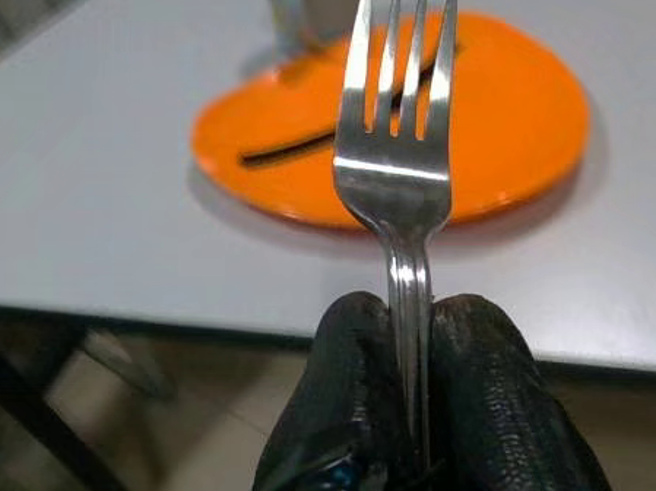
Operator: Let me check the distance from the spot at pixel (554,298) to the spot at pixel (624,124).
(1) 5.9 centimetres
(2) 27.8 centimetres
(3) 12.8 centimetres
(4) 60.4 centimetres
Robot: (3)
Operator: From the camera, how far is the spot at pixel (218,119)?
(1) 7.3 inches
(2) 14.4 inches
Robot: (2)
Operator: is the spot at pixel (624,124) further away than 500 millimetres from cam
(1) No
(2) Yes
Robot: (1)
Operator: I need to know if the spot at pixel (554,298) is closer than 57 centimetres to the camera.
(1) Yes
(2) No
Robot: (1)
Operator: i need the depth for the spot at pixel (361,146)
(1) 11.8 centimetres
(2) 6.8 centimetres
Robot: (1)
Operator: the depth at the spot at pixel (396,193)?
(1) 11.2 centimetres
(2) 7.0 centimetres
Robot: (1)
